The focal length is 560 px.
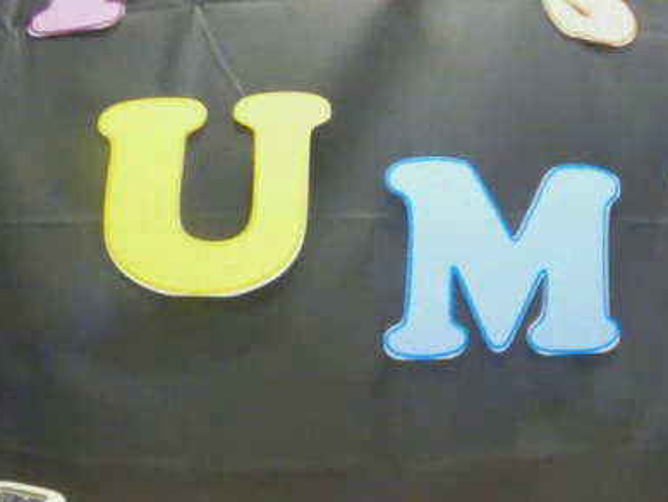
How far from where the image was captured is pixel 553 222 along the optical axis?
78.8 cm

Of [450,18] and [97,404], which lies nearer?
[97,404]

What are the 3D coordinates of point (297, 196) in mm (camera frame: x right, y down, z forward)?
(-50, -87, 770)

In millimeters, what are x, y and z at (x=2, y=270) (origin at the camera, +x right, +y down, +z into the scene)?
(-516, 27, 746)

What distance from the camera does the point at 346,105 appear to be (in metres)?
0.791

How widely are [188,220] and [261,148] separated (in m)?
0.158

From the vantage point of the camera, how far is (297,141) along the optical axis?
77.8cm

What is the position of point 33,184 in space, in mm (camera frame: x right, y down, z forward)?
(-466, -124, 761)

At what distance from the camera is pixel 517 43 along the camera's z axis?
2.665 ft

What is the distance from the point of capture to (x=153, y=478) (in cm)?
73.2

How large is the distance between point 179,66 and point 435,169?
0.430m

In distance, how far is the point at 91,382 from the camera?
2.427ft

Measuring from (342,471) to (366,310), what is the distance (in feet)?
0.899

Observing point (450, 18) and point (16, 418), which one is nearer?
point (16, 418)

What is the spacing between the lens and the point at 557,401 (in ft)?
2.503

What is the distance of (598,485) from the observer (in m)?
0.748

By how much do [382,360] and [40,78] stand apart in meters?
0.749

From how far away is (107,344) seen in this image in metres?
0.746

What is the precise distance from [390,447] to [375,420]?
0.178 ft

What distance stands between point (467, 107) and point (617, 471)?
0.707 metres
